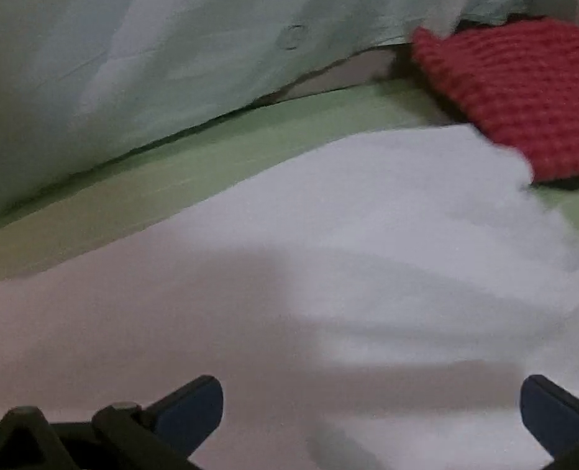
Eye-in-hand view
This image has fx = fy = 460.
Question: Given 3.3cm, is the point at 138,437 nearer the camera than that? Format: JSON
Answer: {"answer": false}

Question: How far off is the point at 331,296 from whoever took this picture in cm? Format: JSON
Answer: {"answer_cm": 23.5}

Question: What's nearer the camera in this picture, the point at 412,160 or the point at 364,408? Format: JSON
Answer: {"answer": "point at 364,408"}

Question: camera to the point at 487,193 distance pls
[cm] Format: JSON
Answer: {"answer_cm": 26.3}

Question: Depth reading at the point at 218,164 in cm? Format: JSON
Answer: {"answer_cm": 41.2}

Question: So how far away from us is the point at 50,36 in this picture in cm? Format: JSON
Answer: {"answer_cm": 34.1}

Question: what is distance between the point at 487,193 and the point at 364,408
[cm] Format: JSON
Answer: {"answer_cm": 15.6}

